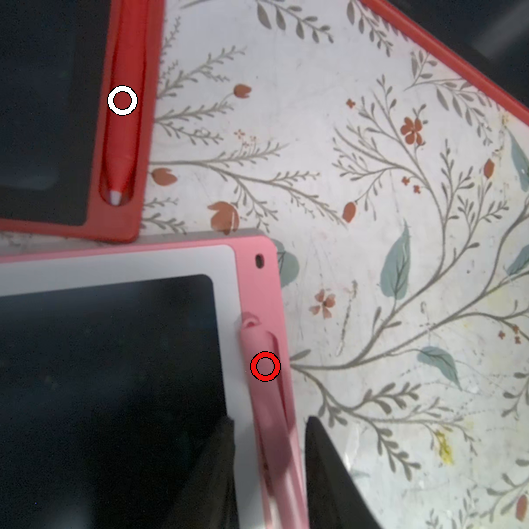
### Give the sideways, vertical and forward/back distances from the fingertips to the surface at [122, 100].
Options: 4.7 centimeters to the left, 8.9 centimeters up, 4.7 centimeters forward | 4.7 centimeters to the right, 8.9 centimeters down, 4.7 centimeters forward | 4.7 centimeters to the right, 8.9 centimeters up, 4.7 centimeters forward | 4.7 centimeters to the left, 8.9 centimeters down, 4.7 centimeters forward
4.7 centimeters to the left, 8.9 centimeters up, 4.7 centimeters forward

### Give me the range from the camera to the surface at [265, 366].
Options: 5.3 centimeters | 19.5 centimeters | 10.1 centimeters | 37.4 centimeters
10.1 centimeters

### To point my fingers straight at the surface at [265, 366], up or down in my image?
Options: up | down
up

